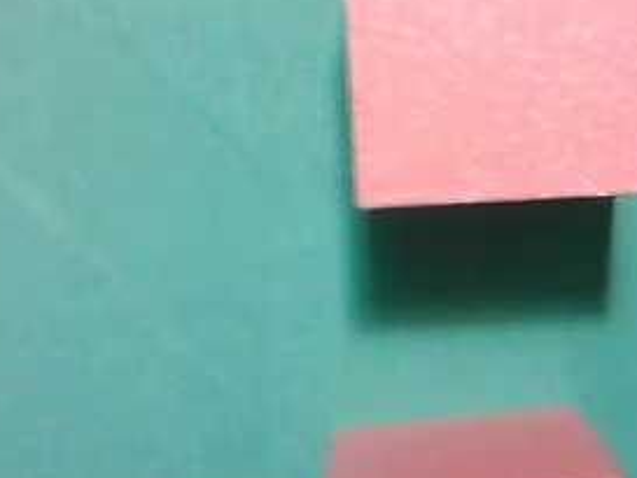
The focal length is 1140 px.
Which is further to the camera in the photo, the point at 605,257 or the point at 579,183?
the point at 605,257

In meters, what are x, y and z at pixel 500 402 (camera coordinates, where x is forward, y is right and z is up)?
(0.138, 0.022, -0.020)

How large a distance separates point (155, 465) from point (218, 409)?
0.033ft

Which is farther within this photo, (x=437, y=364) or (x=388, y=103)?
(x=437, y=364)

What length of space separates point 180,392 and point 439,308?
33mm

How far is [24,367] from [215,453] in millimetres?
25

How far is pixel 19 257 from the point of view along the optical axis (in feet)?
0.460

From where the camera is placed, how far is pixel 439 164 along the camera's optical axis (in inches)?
4.23

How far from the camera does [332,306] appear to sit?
13.8 centimetres

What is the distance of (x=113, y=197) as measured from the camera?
0.139 meters

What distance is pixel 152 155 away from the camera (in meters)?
0.138

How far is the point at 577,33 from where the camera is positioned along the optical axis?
106 mm

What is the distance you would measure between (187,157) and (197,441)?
0.034 metres

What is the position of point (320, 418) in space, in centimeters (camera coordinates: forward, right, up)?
(14.0, 0.0, -2.2)

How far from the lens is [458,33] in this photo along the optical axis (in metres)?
0.106

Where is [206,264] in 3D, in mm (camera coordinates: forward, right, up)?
(139, -13, -3)

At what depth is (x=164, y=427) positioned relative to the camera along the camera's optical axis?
0.464 feet

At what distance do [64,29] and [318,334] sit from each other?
0.151 ft

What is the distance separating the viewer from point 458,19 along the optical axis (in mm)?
106

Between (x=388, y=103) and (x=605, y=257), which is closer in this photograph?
(x=388, y=103)
